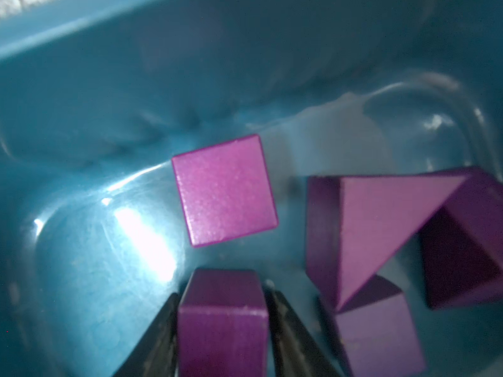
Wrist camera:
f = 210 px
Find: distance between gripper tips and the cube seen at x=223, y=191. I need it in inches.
Close to 2.2 inches.
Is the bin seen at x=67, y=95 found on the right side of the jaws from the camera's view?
no
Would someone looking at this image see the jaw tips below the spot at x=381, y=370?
No.
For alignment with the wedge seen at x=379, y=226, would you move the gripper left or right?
Looks like right.
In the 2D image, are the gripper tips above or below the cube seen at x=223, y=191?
The gripper tips appear below the cube seen at x=223, y=191 in the 2D image.
